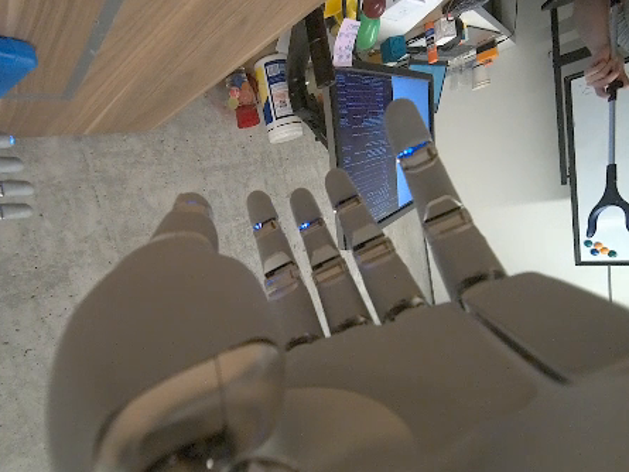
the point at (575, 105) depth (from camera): 152.6 centimetres.
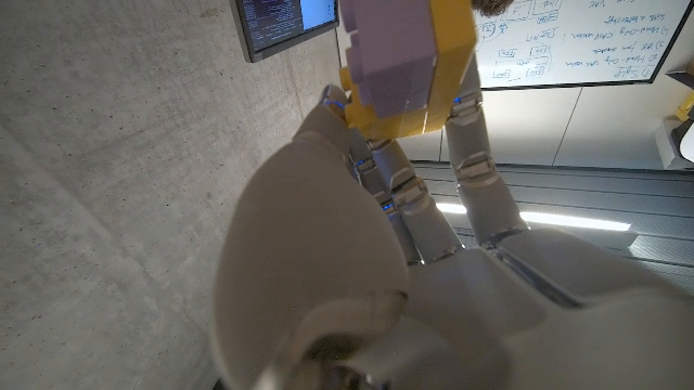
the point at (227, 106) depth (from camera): 108.7 centimetres.
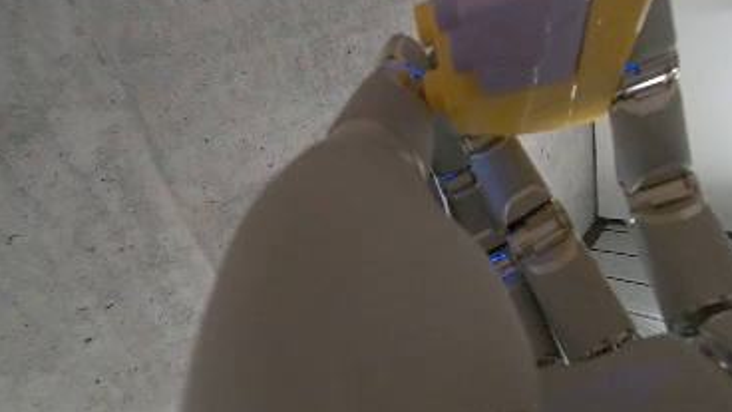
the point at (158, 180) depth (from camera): 84.2 centimetres.
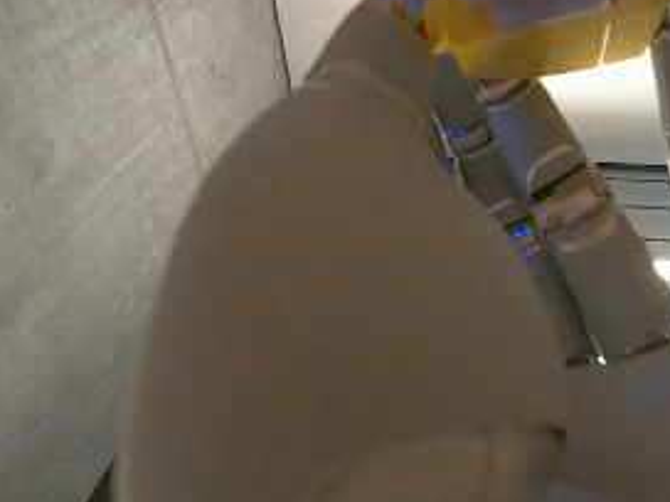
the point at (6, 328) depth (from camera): 125.5 centimetres.
